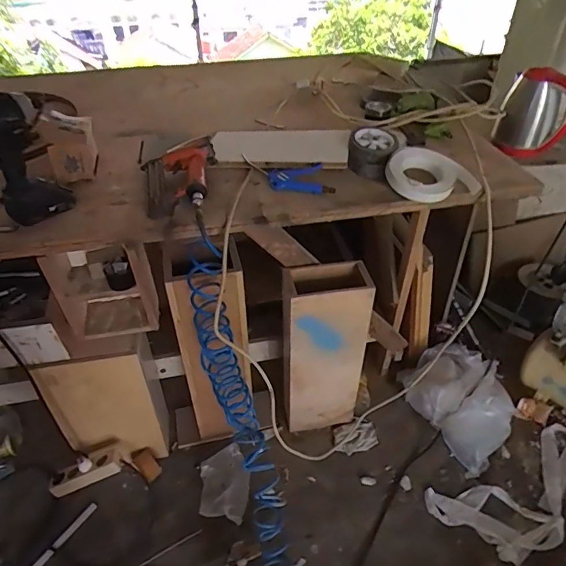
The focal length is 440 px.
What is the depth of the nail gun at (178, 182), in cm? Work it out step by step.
Endpoints: (146, 183), (216, 161)
True span ≈ 16.5 cm
Span in pixels = √((216 - 146)² + (183 - 161)²) = 73 px
Distance from the camera = focal length × true span / span in pixels = 440 × 16.5 / 73 = 99.5 cm
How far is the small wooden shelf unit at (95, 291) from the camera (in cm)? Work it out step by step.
Endpoints: (54, 298), (155, 285)
True span ≈ 23.7 cm
Span in pixels = √((155 - 54)² + (298 - 285)²) = 102 px
Distance from the camera = focal length × true span / span in pixels = 440 × 23.7 / 102 = 102.2 cm
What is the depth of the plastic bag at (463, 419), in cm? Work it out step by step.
Endpoints: (425, 350), (501, 446)
True span ≈ 40.9 cm
Span in pixels = √((501 - 425)² + (446 - 350)²) = 122 px
Distance from the camera = focal length × true span / span in pixels = 440 × 40.9 / 122 = 147.5 cm
